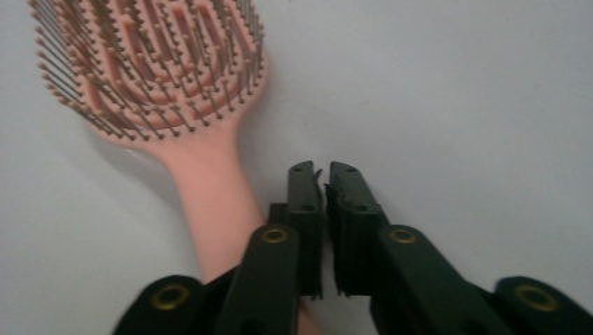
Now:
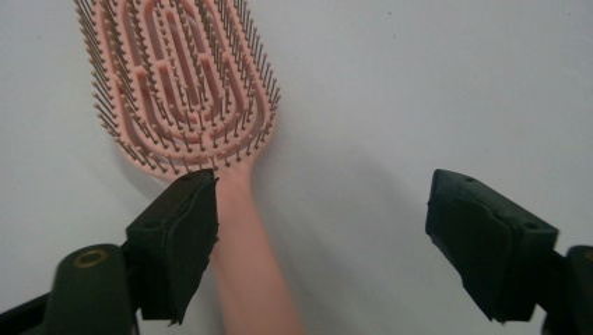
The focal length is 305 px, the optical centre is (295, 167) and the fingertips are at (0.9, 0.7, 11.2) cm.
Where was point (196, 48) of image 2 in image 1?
out of view
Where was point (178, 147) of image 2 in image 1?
[147, 110]
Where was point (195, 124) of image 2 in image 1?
[167, 82]
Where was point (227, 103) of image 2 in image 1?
[203, 52]
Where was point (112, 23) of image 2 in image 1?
out of view
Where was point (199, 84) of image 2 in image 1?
[169, 34]
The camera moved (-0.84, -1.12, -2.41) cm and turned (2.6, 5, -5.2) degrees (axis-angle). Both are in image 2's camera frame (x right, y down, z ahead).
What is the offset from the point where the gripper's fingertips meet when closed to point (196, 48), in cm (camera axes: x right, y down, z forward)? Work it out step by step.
Match in image 1: out of view, so can't triangulate
Depth ≈ 14.6 cm
Right of the camera = (x − centre x) × depth / focal length = (196 − 295) × 14.6 / 305 = -4.7 cm
Down from the camera = (y − centre y) × depth / focal length = (48 − 167) × 14.6 / 305 = -5.7 cm
From the fingertips = (right, down, depth) − fingertips = (-4.7, -5.7, 14.6) − (0.9, 0.7, 11.2) = (-5.6, -6.4, 3.4) cm
Between the fingers? no
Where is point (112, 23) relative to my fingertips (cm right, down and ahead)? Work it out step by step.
Match in image 1: out of view, so can't triangulate
Depth ≈ 13.5 cm
Right of the camera ≈ -8.2 cm
Down from the camera ≈ -6.5 cm
From the fingertips = (right, down, depth) − fingertips = (-8.2, -6.5, 13.5) − (0.9, 0.7, 11.2) = (-9.1, -7.2, 2.3) cm
Between the fingers? no
